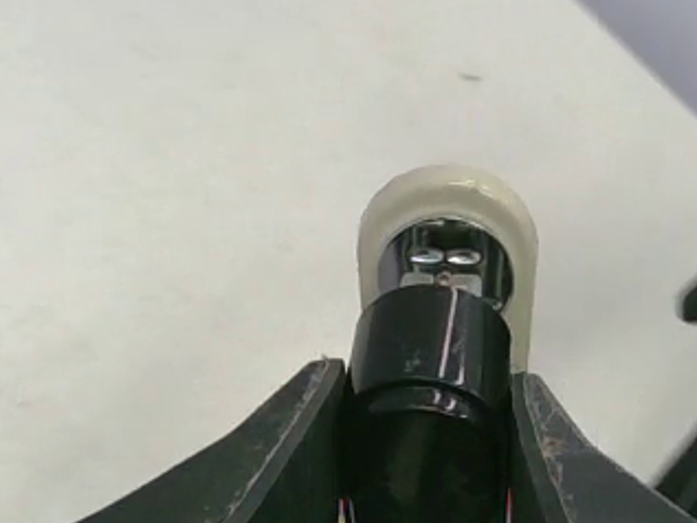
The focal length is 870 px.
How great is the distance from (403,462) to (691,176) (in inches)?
26.72

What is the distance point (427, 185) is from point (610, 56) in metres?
0.660

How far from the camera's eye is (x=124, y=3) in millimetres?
630

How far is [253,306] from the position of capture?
0.532m

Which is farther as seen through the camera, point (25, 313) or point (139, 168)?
point (139, 168)

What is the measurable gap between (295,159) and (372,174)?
5.5cm

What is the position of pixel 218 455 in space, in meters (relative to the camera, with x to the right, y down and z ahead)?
(-0.015, 0.023, 0.105)

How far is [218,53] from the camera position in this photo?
2.071ft

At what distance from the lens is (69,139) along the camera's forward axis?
559 millimetres

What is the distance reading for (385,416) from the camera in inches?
4.58

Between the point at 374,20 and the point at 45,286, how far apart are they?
0.339m

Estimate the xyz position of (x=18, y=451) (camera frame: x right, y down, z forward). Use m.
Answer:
(-0.164, 0.096, 0.453)

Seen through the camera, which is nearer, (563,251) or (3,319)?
(3,319)

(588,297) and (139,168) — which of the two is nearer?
(139,168)

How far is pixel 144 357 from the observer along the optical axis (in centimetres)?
49.7

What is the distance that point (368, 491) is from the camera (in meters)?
0.090

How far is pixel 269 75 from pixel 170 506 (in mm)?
569

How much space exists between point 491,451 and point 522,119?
59.9 centimetres

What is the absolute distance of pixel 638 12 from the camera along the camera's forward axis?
2.627ft

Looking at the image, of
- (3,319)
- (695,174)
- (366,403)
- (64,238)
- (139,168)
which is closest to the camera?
(366,403)

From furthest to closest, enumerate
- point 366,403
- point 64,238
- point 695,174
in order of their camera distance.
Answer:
point 695,174 → point 64,238 → point 366,403

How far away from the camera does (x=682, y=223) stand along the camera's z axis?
675mm

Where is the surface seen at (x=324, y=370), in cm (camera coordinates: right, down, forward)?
(-0.4, 1.8, 14.2)
